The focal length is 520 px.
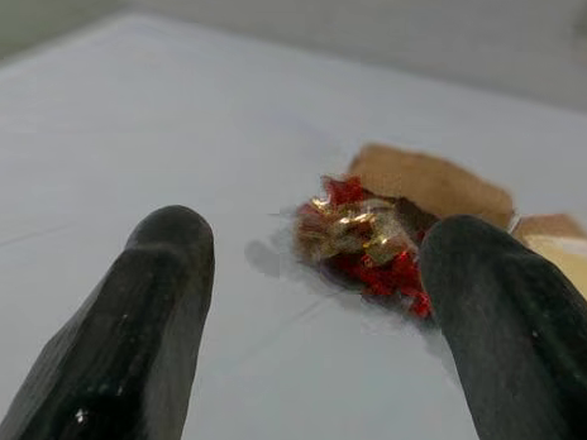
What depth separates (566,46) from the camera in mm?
887

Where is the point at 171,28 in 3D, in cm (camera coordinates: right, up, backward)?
(-19.4, 30.6, -80.2)

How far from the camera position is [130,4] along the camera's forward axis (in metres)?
0.860

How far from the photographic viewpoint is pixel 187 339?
8.0cm

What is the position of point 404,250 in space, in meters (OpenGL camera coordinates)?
(0.052, -0.014, -0.244)

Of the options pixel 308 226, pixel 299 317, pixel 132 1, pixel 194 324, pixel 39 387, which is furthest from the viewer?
pixel 132 1

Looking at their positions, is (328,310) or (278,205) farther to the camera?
(278,205)

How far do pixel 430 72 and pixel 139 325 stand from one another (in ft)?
3.044

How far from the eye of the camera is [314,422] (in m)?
0.194

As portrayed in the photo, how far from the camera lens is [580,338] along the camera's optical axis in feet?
0.212

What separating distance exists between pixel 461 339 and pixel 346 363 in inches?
5.49

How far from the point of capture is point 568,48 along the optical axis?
2.918 ft

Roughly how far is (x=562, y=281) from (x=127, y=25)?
810 millimetres

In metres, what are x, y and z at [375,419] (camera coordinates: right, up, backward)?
(0.032, -0.077, -0.203)

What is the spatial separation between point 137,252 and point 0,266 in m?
0.178

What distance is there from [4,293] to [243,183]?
0.533 feet

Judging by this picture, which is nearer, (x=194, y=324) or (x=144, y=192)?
(x=194, y=324)

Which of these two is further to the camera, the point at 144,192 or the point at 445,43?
the point at 445,43

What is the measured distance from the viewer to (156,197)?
11.79 inches

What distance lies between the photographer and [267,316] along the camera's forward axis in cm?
23.6

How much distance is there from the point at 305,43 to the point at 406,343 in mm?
743

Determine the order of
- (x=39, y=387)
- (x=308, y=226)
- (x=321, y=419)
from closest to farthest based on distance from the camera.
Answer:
(x=39, y=387) < (x=321, y=419) < (x=308, y=226)

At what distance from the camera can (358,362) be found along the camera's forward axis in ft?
0.741
